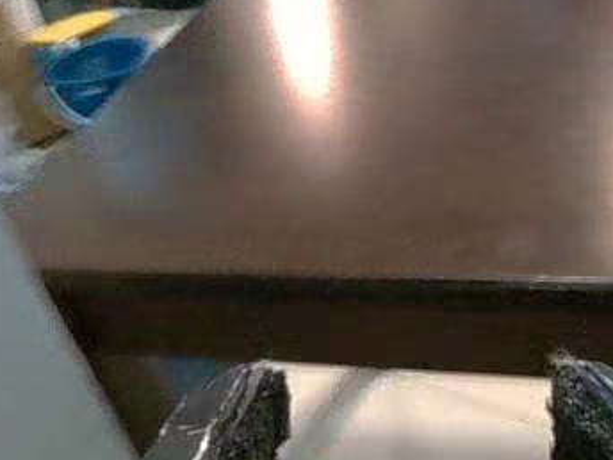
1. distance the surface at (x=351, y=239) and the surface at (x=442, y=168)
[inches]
Approximately 2.8in
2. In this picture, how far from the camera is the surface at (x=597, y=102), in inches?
Approximately 16.1in
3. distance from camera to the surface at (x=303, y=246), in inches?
Approximately 13.5in
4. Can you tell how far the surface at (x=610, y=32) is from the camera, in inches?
Approximately 19.1in
